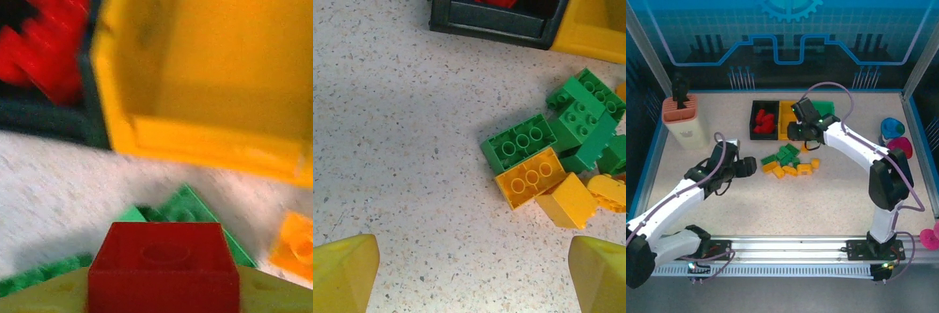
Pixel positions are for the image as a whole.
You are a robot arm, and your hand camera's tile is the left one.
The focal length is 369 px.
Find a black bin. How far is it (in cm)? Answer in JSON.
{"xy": [25, 123], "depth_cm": 23.6}
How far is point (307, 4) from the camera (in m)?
0.233
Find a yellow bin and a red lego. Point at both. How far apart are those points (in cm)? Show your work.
Yellow bin: at (213, 151), depth: about 20.1 cm
Red lego: at (164, 283), depth: about 7.4 cm
Offset across the image: about 3.9 cm
Depth offset = 20.1 - 7.4 = 12.7 cm
Straight-line distance = sqrt(offset across the image^2 + depth offset^2) = sqrt(3.9^2 + 12.7^2) = 13.3 cm
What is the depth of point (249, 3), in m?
0.243
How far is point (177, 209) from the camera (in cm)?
21.9
